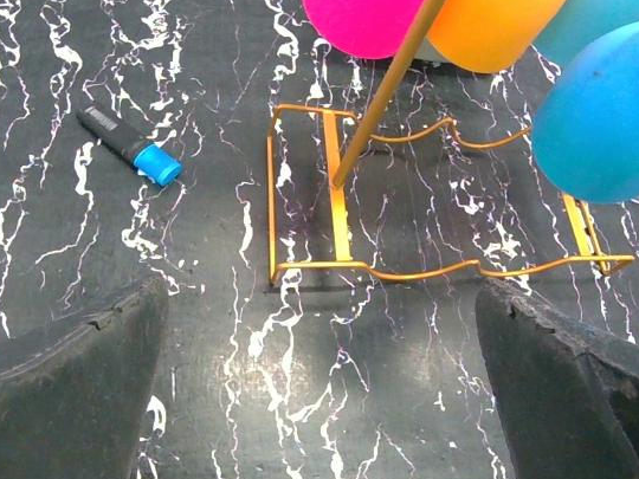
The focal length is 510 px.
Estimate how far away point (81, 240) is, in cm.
41.7
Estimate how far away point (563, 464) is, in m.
0.094
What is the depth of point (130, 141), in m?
0.448
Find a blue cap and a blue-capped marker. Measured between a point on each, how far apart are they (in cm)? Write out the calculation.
Blue cap: at (152, 162), depth ≈ 44.5 cm
Blue-capped marker: at (120, 136), depth ≈ 45.0 cm
Gap in the image plane ≈ 3.8 cm
Depth gap = 45.0 - 44.5 = 0.5 cm
Straight-line distance = sqrt(gap in the image plane^2 + depth gap^2) = sqrt(3.8^2 + 0.5^2) = 3.8 cm
